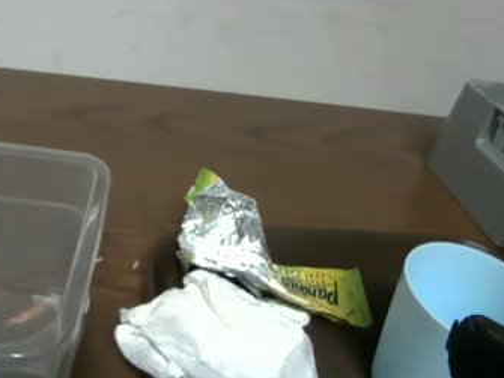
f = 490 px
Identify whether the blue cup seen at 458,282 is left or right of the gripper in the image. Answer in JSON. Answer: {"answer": "right"}
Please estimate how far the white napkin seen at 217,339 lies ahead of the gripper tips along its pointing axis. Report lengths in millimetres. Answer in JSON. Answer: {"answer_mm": 133}
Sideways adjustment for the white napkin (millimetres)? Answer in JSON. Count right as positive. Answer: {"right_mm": -3}
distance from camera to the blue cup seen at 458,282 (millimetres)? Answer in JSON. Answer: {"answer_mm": 278}
